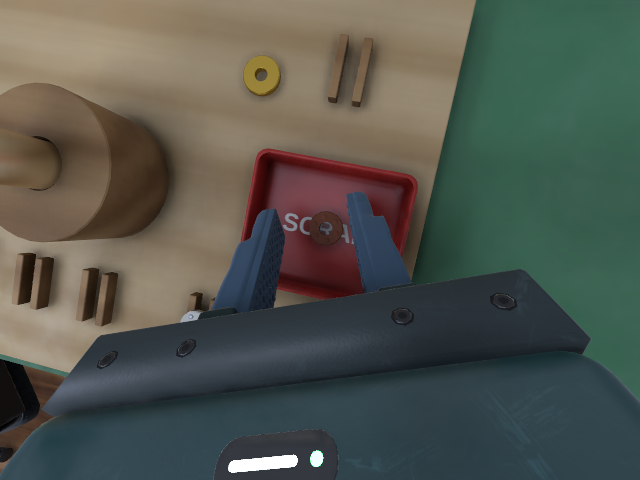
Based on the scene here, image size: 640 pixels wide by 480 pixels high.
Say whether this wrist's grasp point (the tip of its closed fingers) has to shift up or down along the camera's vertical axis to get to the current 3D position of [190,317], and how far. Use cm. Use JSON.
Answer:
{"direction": "down", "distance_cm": 6.7}

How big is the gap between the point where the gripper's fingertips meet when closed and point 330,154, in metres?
0.058

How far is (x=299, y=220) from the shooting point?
187 millimetres

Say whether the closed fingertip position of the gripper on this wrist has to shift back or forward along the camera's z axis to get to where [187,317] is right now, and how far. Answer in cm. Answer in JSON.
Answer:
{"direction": "forward", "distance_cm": 3.6}

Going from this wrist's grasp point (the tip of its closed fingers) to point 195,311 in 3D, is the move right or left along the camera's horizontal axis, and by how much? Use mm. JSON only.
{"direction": "left", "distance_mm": 83}

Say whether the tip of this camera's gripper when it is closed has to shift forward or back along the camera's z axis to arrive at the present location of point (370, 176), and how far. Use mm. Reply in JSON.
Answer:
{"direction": "forward", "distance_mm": 22}

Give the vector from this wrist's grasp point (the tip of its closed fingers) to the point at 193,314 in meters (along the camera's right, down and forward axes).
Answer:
(-0.085, 0.065, 0.036)

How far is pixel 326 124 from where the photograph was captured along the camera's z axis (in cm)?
18.6

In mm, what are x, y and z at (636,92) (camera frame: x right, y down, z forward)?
(213, -99, 182)

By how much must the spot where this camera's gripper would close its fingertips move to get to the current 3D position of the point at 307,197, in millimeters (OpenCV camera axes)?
(-5, -16, 34)

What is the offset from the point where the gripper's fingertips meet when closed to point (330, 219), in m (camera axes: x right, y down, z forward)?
(0.010, 0.000, 0.028)

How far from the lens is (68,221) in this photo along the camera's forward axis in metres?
0.154

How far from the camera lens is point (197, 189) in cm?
19.7

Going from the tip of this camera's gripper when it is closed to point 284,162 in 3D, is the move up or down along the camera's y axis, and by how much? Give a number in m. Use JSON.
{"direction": "up", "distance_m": 0.039}

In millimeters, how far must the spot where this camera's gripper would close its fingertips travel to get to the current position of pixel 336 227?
32

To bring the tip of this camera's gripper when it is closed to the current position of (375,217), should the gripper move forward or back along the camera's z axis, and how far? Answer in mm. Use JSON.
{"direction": "back", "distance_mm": 35}

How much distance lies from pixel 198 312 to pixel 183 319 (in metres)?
0.012

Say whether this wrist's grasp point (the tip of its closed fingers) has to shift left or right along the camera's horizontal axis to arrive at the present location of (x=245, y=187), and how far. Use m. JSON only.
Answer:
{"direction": "left", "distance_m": 0.050}
